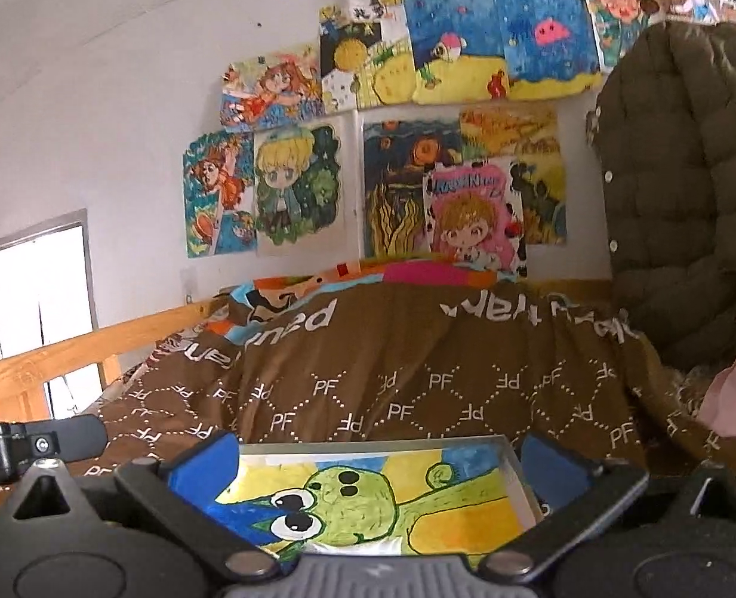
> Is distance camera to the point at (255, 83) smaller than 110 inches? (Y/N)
Y
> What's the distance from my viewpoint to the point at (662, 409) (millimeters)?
459 millimeters
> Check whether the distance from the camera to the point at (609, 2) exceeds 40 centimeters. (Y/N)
Y
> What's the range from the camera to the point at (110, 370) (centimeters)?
70.5 centimeters
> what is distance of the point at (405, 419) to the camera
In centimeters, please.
56.6 centimeters
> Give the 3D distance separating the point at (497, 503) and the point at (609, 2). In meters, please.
1.310 meters
